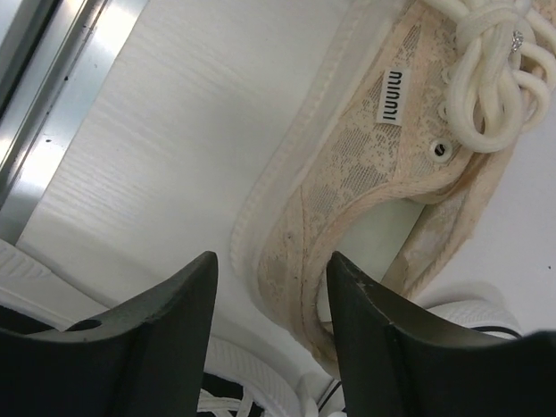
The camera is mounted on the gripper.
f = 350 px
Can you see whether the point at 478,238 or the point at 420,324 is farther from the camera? The point at 478,238 is deeper.
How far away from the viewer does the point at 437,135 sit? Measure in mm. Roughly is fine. Roughly 128 millimetres.
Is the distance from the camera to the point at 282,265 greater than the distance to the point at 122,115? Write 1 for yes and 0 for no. 0
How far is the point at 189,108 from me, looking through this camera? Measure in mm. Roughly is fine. That's 180 millimetres.
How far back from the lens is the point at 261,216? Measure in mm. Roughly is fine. It's roughly 199 millimetres from the lens.
